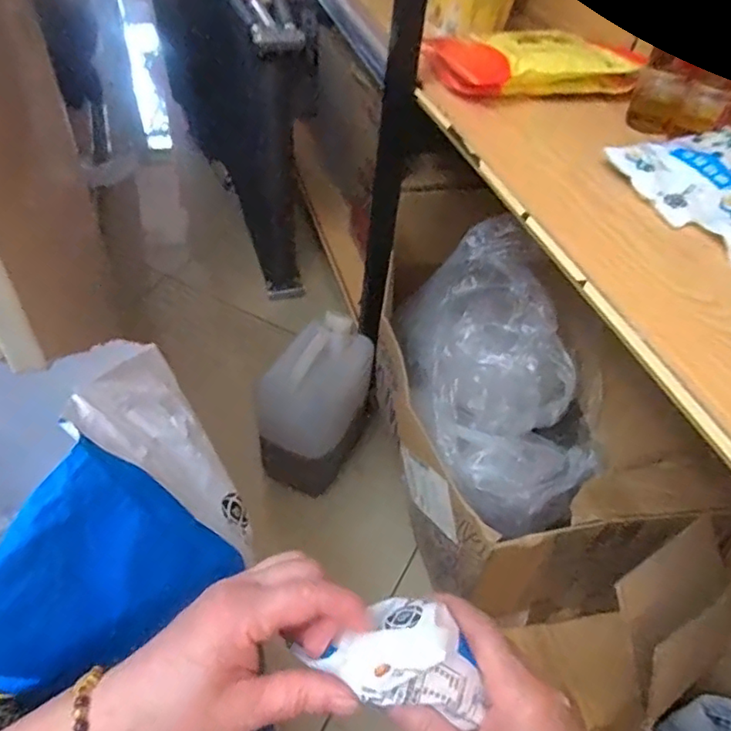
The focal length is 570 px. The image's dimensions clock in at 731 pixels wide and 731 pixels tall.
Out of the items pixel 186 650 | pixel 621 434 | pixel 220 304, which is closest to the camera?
pixel 186 650

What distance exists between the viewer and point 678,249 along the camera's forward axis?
0.460 metres

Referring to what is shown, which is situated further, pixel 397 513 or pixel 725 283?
pixel 397 513

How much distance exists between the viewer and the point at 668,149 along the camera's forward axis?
21.37 inches

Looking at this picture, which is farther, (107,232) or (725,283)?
(107,232)

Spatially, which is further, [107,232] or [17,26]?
[107,232]

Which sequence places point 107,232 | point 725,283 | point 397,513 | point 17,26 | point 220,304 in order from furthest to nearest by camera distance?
point 220,304 → point 107,232 → point 397,513 → point 17,26 → point 725,283

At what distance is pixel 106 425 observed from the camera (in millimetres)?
384

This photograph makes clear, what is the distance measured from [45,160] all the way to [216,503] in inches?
22.88

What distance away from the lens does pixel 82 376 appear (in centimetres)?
37.5

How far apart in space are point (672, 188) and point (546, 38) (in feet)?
0.943

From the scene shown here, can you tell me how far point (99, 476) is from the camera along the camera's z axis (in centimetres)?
33.4

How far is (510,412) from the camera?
66.8 centimetres

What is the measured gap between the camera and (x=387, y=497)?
0.913m

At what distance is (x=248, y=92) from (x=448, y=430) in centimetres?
136.4

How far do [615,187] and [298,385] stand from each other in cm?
48.9

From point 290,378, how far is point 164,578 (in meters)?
0.481

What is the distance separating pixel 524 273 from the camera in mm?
681

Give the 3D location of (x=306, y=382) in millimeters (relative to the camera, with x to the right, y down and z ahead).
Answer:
(-87, 24, 833)

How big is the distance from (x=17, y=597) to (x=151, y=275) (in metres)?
1.306

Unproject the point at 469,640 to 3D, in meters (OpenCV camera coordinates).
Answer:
(0.054, 0.144, 0.297)

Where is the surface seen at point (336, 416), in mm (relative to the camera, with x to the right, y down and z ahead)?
(-45, 80, 884)

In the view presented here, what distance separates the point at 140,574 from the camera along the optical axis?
0.361 metres
